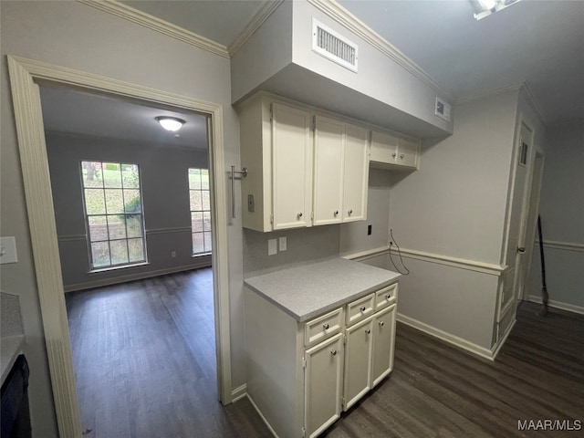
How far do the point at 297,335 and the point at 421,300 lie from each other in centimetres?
211

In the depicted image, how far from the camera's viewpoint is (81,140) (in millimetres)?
3861

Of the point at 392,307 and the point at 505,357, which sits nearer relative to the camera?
the point at 392,307

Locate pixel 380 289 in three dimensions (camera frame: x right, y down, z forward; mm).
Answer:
(670, 538, 1766)

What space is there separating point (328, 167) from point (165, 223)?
417cm

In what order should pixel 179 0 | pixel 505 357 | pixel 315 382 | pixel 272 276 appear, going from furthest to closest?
pixel 505 357 → pixel 272 276 → pixel 315 382 → pixel 179 0

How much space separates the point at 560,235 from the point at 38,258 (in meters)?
5.35

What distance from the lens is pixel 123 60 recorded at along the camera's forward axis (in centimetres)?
127

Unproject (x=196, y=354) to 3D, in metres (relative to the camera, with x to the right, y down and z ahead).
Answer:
(-0.96, 1.37, 2.34)

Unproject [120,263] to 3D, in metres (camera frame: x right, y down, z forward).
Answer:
(-3.25, 0.84, 4.41)

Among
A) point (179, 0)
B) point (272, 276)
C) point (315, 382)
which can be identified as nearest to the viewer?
point (179, 0)

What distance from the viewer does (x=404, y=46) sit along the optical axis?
153 centimetres

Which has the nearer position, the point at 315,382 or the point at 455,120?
the point at 315,382

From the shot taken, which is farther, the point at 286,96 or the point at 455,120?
the point at 455,120

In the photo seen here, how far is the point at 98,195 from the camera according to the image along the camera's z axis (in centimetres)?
416

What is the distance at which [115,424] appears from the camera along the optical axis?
5.32ft

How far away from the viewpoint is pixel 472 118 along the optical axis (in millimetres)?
2270

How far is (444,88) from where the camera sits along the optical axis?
2109 millimetres

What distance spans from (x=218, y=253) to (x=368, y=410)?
1.61 meters

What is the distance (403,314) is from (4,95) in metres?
3.72

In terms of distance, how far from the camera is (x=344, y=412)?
1696 millimetres

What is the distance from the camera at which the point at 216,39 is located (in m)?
1.48

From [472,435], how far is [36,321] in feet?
8.74
